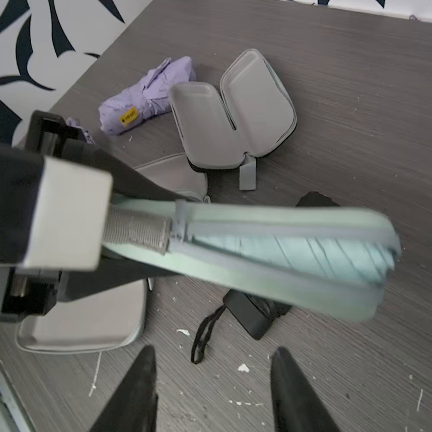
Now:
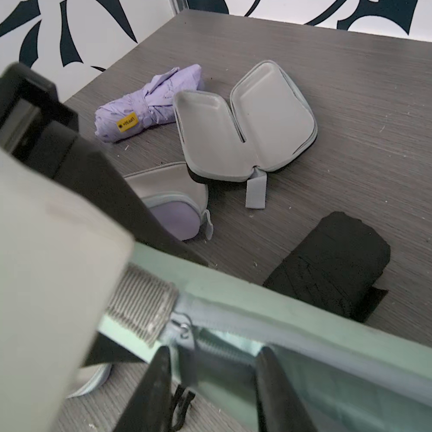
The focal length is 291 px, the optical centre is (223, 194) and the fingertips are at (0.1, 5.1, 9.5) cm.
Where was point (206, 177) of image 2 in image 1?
[204, 167]
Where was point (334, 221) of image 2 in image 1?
[309, 197]
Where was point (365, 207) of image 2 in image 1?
[338, 183]
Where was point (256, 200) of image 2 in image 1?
[248, 182]
